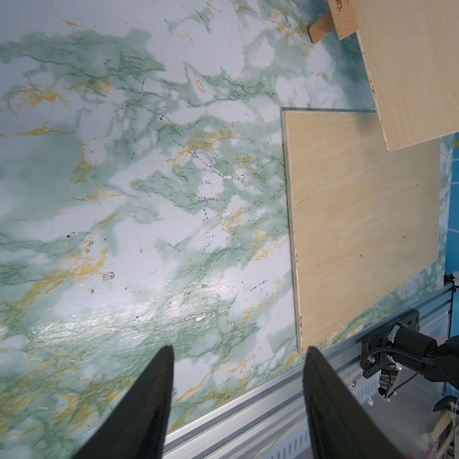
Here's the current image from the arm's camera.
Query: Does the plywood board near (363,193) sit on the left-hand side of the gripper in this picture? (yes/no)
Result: No.
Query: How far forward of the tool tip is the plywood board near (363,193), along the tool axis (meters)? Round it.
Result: 0.32
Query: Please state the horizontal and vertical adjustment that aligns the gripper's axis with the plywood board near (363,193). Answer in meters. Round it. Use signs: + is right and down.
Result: 0.21, 0.07
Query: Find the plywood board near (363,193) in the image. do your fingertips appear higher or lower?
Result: Lower.
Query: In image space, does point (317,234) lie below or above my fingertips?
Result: Above.
